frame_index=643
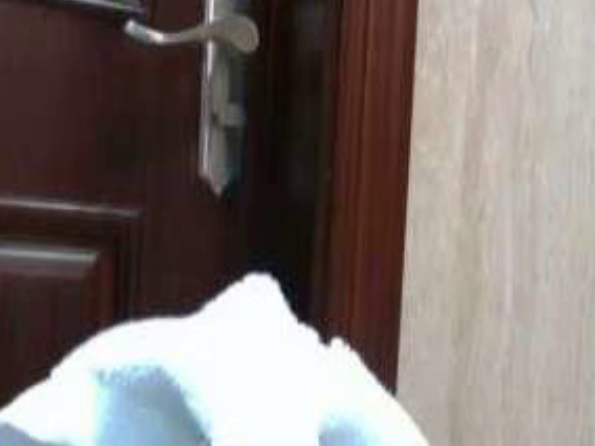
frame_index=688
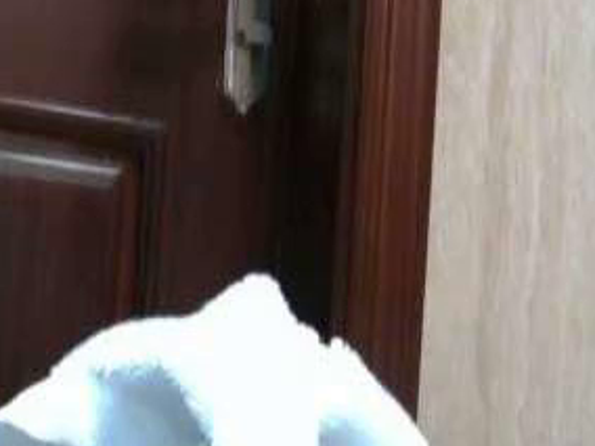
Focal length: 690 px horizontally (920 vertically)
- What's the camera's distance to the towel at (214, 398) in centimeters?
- ~18.9cm.
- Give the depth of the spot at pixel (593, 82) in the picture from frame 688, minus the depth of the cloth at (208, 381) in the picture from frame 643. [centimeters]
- 49.1cm.
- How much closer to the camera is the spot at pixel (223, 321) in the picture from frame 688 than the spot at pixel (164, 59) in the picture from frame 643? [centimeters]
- 37.3cm.
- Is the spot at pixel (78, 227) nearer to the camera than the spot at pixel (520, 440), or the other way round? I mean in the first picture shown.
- The spot at pixel (78, 227).
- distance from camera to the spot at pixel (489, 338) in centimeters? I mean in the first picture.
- ~64.3cm.
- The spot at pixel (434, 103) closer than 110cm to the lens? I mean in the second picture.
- Yep.
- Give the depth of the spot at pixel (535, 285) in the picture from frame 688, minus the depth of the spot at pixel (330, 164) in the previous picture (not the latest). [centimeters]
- 8.6cm.
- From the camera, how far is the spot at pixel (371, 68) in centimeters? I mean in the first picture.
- ~55.6cm.
